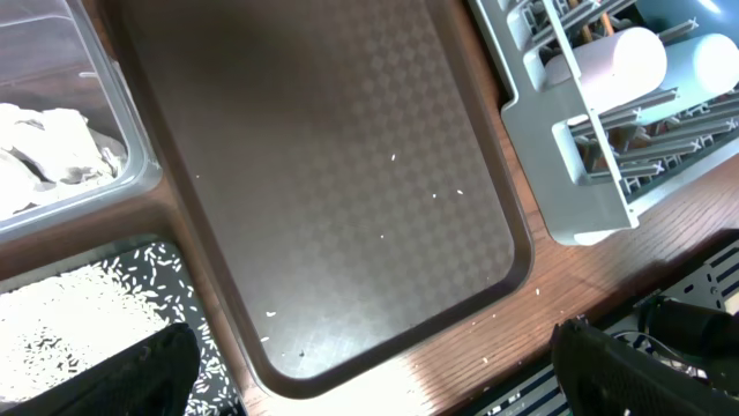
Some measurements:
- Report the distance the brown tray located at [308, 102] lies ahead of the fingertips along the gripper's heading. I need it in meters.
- That'd be 0.284 meters.
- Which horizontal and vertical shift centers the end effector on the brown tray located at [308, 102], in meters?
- Go 0.059 meters to the left and 0.008 meters up.
